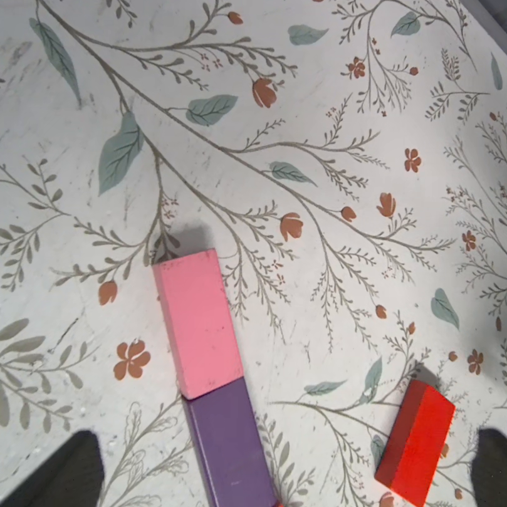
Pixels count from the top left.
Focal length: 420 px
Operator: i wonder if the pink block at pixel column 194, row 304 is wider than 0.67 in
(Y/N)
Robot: Y.
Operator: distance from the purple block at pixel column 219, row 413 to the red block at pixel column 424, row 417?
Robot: Approx. 13.0 cm.
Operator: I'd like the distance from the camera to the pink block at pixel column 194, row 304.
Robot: Approx. 19.5 cm.
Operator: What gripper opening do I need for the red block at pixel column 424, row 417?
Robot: Approx. 3.2 cm.
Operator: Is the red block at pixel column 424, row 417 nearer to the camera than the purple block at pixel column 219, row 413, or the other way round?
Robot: The purple block.
